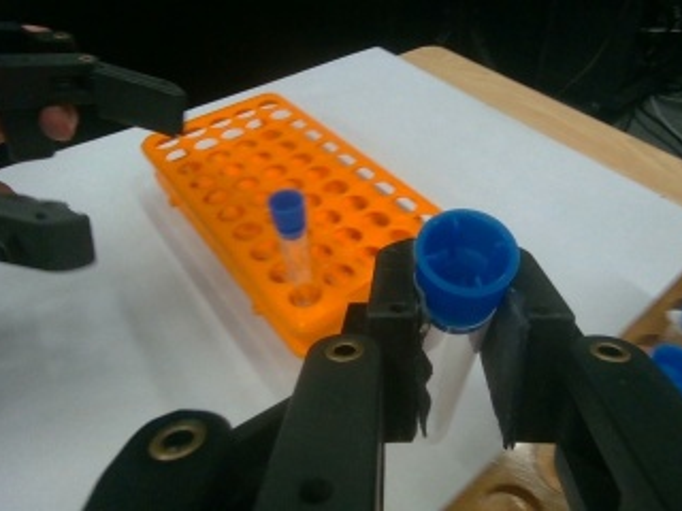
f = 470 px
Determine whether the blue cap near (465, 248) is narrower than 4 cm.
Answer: yes
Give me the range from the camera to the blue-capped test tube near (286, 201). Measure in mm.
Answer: 205 mm
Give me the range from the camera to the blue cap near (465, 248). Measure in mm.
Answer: 86 mm
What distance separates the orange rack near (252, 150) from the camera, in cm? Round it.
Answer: 35 cm
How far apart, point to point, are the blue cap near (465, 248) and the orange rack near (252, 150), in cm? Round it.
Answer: 31 cm
